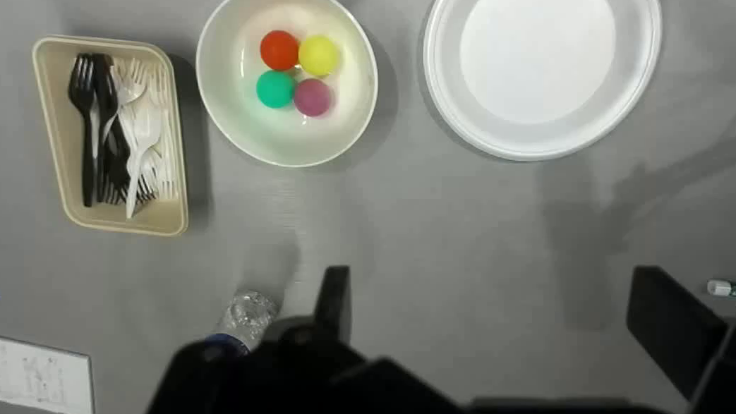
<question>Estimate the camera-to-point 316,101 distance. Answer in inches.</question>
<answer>21.2in</answer>
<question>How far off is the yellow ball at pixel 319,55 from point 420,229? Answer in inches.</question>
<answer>9.3in</answer>
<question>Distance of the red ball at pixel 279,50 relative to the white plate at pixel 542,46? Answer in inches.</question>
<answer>10.5in</answer>
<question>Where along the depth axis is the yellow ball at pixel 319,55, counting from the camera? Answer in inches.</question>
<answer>20.4in</answer>
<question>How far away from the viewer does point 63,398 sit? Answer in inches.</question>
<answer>32.6in</answer>
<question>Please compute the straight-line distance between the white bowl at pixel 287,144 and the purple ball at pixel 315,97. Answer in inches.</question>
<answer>2.4in</answer>
